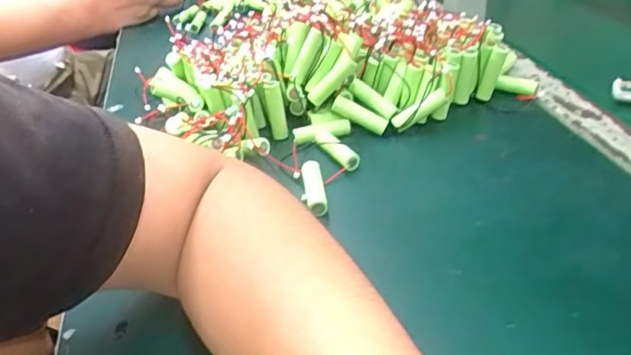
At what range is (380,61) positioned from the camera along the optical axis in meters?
0.48

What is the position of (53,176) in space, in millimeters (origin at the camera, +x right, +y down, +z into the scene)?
(-104, 0, 217)

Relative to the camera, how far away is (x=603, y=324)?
0.984 ft

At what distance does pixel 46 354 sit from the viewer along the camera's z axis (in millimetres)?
510

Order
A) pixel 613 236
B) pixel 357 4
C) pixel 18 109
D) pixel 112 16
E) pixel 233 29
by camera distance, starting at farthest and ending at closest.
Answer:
pixel 112 16 → pixel 357 4 → pixel 233 29 → pixel 613 236 → pixel 18 109

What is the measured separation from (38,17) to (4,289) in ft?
2.24

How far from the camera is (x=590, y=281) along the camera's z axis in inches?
12.77

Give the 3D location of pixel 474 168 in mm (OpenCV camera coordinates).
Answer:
(127, -7, 436)

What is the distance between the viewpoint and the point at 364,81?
0.50m

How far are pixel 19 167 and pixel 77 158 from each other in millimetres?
24

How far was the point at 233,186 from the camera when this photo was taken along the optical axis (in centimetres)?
28.7

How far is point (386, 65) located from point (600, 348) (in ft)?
0.93

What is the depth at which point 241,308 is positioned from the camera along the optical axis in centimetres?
22.8

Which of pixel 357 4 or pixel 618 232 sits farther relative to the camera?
pixel 357 4

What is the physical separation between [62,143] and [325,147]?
9.50 inches

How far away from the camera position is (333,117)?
47.9 cm

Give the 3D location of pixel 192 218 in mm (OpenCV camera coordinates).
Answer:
(-61, 20, 269)

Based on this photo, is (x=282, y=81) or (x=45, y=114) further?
(x=282, y=81)

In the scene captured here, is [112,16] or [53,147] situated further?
[112,16]

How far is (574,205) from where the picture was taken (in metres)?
0.38

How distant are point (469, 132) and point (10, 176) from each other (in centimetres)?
36.9

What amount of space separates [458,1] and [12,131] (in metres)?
0.57

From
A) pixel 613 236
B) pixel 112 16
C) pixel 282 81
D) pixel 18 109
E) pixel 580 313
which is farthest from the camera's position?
pixel 112 16
